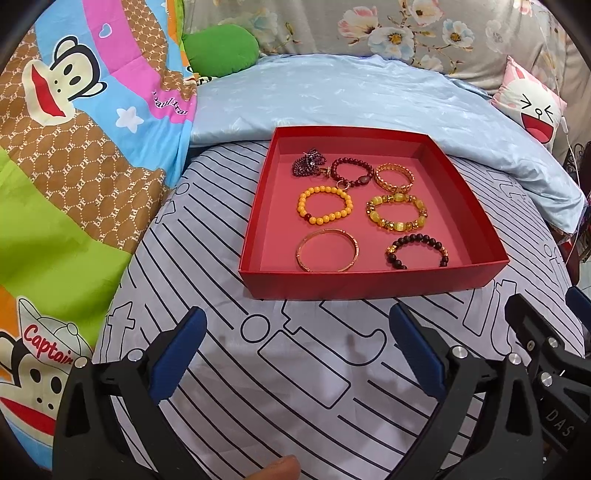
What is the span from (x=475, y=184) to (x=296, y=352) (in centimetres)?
36.6

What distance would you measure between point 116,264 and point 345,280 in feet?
0.923

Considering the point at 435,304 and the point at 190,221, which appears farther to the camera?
the point at 190,221

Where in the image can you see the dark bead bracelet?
(417, 251)

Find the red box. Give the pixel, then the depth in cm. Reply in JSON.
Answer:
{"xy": [373, 282], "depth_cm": 16.2}

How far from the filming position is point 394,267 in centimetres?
20.5

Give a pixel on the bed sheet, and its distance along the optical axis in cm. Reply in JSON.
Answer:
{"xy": [303, 369], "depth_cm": 15.8}

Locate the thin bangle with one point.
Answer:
(327, 251)

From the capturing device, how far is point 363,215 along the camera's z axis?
0.250 m

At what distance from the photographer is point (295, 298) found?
19.1cm

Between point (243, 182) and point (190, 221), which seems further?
point (243, 182)

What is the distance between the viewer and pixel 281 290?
0.176m

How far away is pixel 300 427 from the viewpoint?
0.423ft

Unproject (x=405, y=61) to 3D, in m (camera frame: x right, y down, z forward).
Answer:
(0.518, -0.847, 0.734)

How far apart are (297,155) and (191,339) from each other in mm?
303

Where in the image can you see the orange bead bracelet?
(325,205)

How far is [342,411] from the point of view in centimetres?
13.4

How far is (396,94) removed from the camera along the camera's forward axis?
456mm

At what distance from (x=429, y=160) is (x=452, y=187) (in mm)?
75

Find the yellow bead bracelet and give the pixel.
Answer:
[397,212]

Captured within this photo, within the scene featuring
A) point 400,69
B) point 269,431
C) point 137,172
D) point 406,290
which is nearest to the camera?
point 269,431

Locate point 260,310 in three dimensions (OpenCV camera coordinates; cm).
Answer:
(-3.1, 6.2, 19.1)

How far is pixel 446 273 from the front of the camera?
0.495ft
